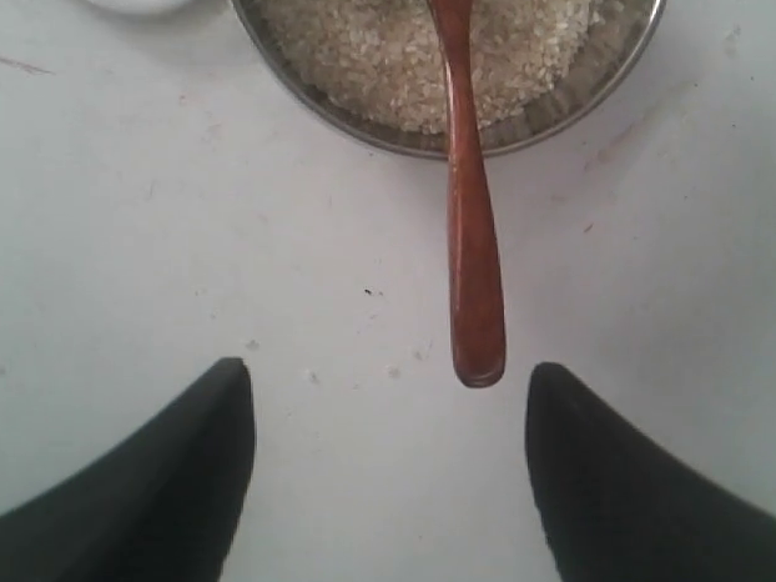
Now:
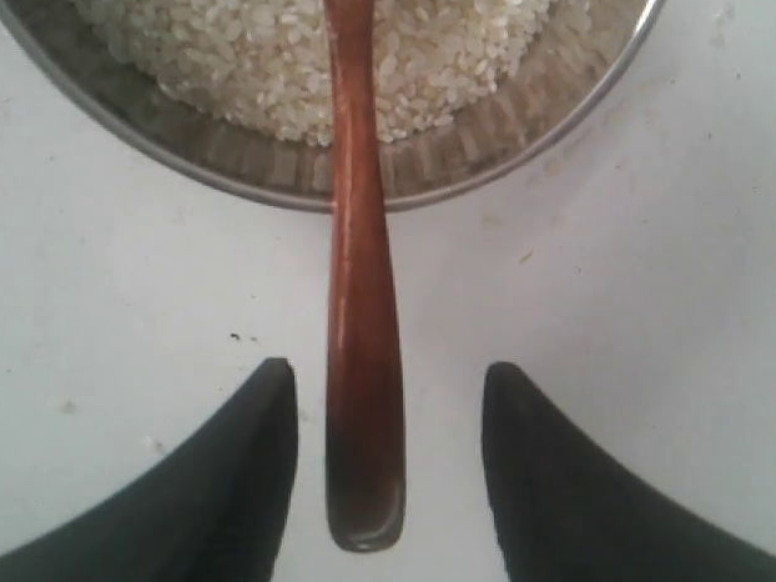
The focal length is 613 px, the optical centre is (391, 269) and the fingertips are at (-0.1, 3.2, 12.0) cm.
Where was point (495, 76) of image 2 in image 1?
[552, 79]
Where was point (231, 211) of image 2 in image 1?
[370, 191]
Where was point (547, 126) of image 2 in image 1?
[588, 101]
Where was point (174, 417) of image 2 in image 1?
[324, 355]
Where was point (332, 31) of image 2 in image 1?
[442, 48]
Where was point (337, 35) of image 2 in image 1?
[447, 49]
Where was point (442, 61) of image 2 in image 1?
[513, 71]
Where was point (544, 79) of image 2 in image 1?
[587, 77]
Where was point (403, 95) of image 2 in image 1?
[488, 95]
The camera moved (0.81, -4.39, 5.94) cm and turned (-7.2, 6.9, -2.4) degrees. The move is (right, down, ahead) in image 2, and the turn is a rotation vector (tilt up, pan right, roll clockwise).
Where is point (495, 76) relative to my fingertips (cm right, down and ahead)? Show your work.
Same point in image 1: (552, 79)
Lens distortion: small
With the camera's turn undone = (552, 79) rotated by (7.2, -6.9, 2.4) degrees = (490, 2)
Shift in y = 2 − 76 = -74 px
Pixels from centre = 2 − 269 = -267 px
Depth = (focal length × move down − pixels from centre × move ahead) / shift = (613 × (-4.39) − (-267) × 5.94) / (-74) = (-2691.07 − (-1585.98)) / (-74) = -1105.09 / (-74) = 14.9 cm
Right of the camera = (x − centre x) × depth / focal length = (495 − 391) × 14.9 / 613 = 2.5 cm
Down from the camera = (y − centre y) × depth / focal length = (76 − 269) × 14.9 / 613 = -4.7 cm
From the fingertips = (right, down, depth) − fingertips = (2.5, -4.7, 14.9) − (-0.1, 3.2, 12.0) = (2.6, -7.9, 2.9) cm
Is that point where the fingertips would close? no
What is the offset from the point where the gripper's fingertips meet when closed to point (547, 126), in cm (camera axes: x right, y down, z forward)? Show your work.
Same point in image 1: (588, 101)
Lens distortion: small
With the camera's turn undone = (588, 101) rotated by (7.2, -6.9, 2.4) degrees = (524, 29)
Shift in y = 29 − 126 = -97 px
Pixels from centre = 29 − 269 = -240 px
Depth = (focal length × move down − pixels from centre × move ahead) / shift = (613 × (-4.39) − (-240) × 5.94) / (-97) = (-2691.07 − (-1425.6)) / (-97) = -1265.47 / (-97) = 13.0 cm
Right of the camera = (x − centre x) × depth / focal length = (547 − 391) × 13.0 / 613 = 3.3 cm
Down from the camera = (y − centre y) × depth / focal length = (126 − 269) × 13.0 / 613 = -3.0 cm
From the fingertips = (right, down, depth) − fingertips = (3.3, -3.0, 13.0) − (-0.1, 3.2, 12.0) = (3.4, -6.2, 1.0) cm
Is that point where the fingertips would close? no
